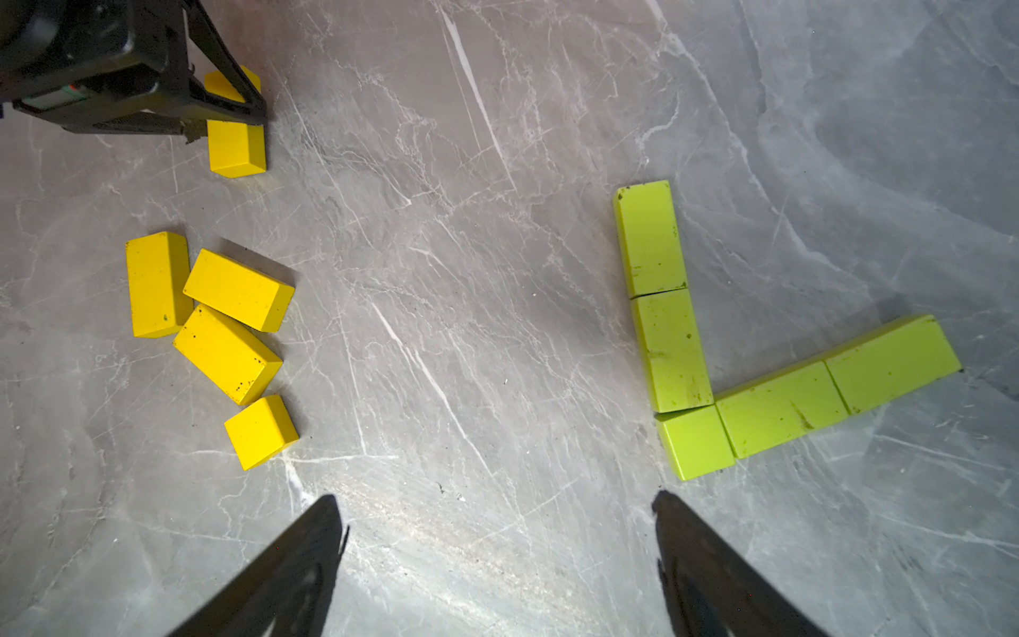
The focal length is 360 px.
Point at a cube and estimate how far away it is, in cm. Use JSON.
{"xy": [259, 430], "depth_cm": 21.4}
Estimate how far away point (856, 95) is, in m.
0.22
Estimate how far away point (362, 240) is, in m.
0.24
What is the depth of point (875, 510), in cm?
19.3
